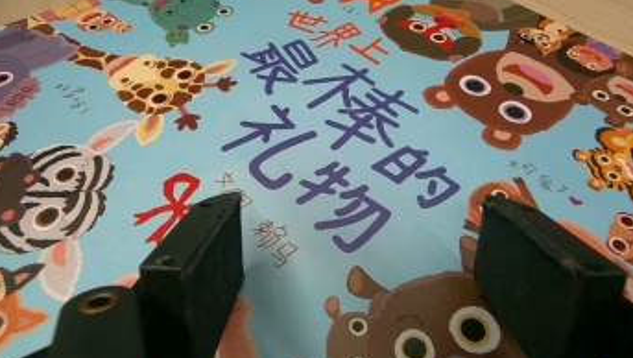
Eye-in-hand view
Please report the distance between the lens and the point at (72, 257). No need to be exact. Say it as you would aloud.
four inches
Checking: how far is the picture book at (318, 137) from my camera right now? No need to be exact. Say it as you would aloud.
five inches
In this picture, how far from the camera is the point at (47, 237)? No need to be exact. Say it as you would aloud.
four inches
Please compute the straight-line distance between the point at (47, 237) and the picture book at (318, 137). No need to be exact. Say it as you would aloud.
three inches
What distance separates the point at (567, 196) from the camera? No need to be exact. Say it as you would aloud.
five inches
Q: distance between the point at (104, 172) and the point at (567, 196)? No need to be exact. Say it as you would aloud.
six inches
